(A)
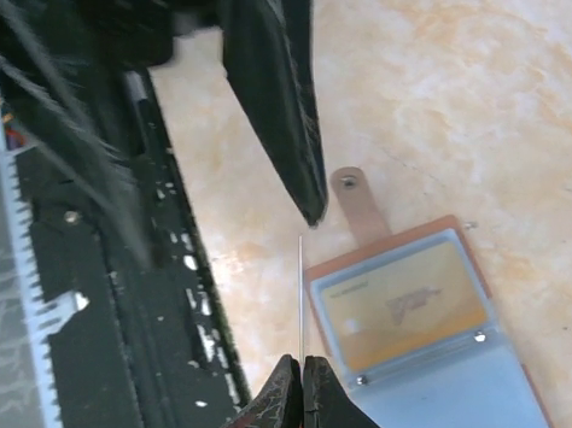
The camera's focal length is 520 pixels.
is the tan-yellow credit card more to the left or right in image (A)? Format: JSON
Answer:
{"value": "right"}
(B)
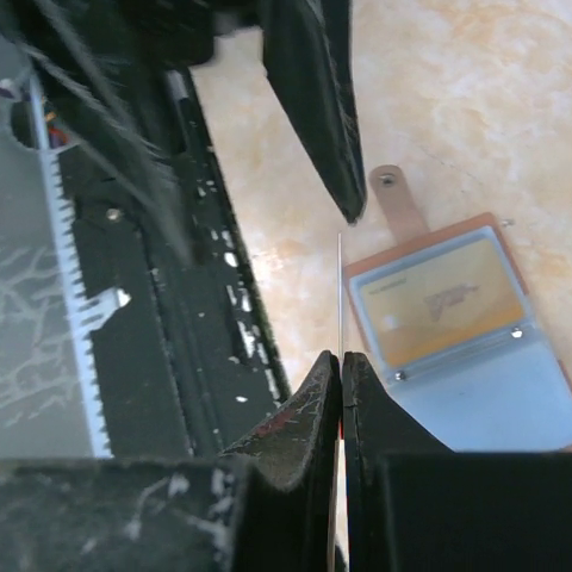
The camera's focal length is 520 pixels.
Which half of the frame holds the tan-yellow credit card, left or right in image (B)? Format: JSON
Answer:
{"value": "right"}
